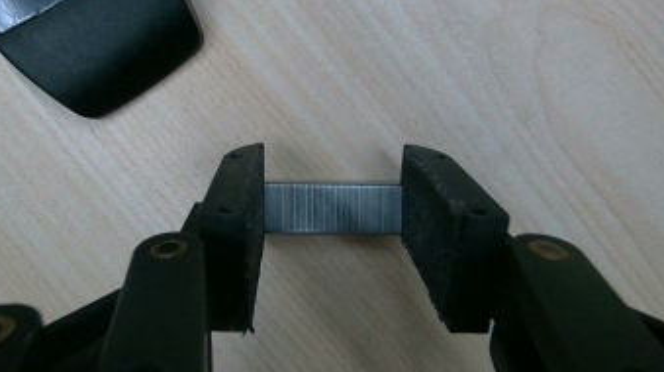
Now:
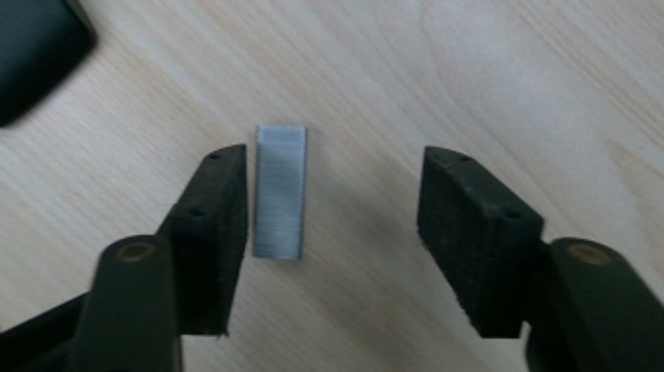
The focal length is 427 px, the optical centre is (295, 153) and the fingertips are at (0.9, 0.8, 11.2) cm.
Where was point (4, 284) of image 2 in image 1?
[74, 277]
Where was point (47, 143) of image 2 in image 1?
[137, 139]
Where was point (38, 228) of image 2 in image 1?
[115, 223]
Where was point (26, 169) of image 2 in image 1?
[112, 162]
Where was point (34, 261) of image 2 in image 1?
[107, 257]
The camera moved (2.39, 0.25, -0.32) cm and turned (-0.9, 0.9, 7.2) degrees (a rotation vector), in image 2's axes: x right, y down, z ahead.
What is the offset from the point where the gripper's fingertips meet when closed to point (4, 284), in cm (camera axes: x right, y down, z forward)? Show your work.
Match in image 1: (74, 277)
Lens distortion: small
With the camera's turn undone = (74, 277) rotated by (0.9, -0.9, -7.2) degrees = (84, 298)
Disparity in x = 84 - 4 = 80 px
Pixels from centre = 84 - 295 = -211 px
Depth = (focal length * move right - pixels from centre * move ahead) / disparity = (427 * 2.39 - (-211) * (-0.32)) / 80 = (1020.53 - 67.52) / 80 = 953.01 / 80 = 11.9 cm
Right of the camera = (x - centre x) * depth / focal length = (4 - 295) * 11.9 / 427 = -8.1 cm
Down from the camera = (y - centre y) * depth / focal length = (284 - 153) * 11.9 / 427 = 3.7 cm
Offset = (right, down, depth) - fingertips = (-8.1, 3.7, 11.9) - (0.9, 0.8, 11.2) = (-9.0, 2.9, 0.7) cm
Between the fingers? no
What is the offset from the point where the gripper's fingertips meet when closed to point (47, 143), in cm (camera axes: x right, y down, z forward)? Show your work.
Match in image 1: (137, 139)
Lens distortion: small
With the camera's turn undone = (137, 139) rotated by (0.9, -0.9, -7.2) degrees = (128, 153)
Disparity in x = 128 - 47 = 81 px
Pixels from centre = 128 - 295 = -167 px
Depth = (focal length * move right - pixels from centre * move ahead) / disparity = (427 * 2.39 - (-167) * (-0.32)) / 81 = (1020.53 - 53.44) / 81 = 967.09 / 81 = 11.9 cm
Right of the camera = (x - centre x) * depth / focal length = (47 - 295) * 11.9 / 427 = -6.9 cm
Down from the camera = (y - centre y) * depth / focal length = (143 - 153) * 11.9 / 427 = -0.3 cm
Offset = (right, down, depth) - fingertips = (-6.9, -0.3, 11.9) - (0.9, 0.8, 11.2) = (-7.8, -1.1, 0.7) cm
Between the fingers? no
